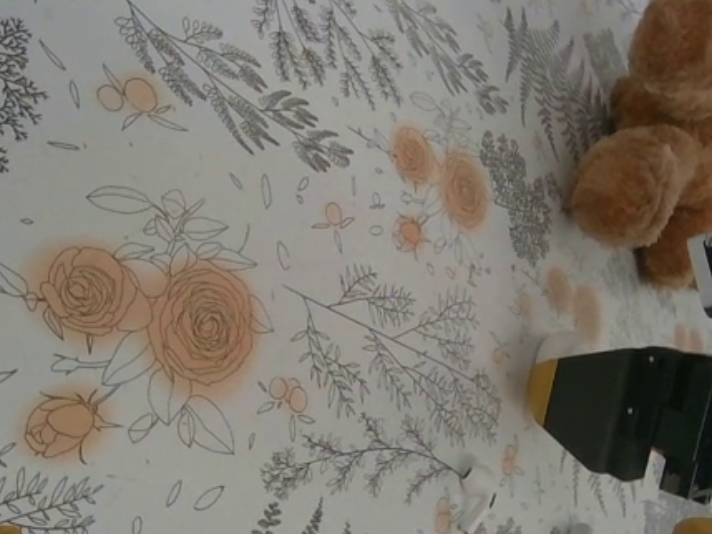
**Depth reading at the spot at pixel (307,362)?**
25.0 centimetres.

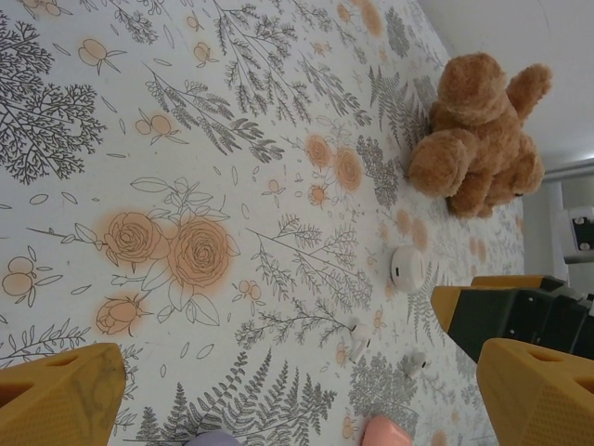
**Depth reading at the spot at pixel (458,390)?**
45.9 centimetres.

